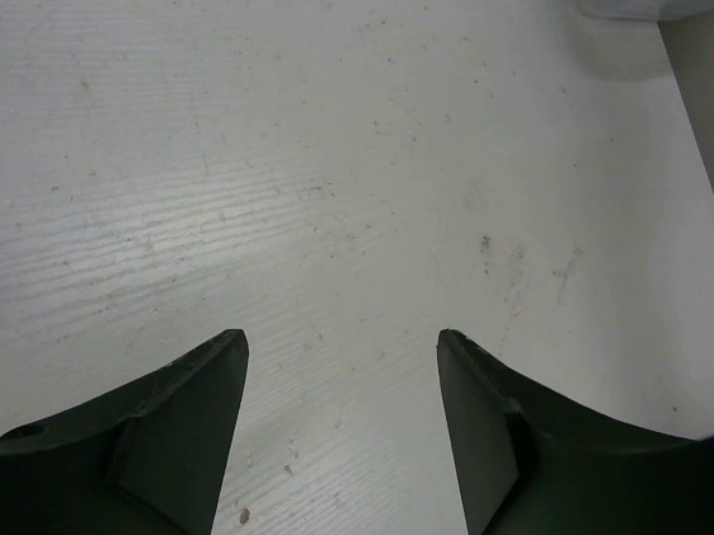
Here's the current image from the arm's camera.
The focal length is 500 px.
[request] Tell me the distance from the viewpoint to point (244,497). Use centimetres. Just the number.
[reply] 19.2
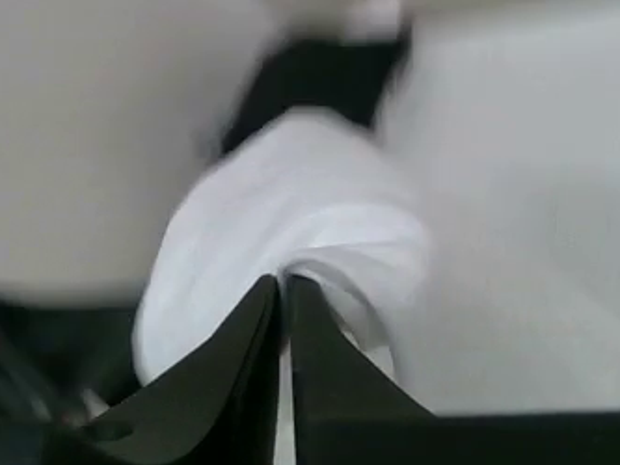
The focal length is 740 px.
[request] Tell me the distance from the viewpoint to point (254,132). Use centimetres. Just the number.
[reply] 82.5
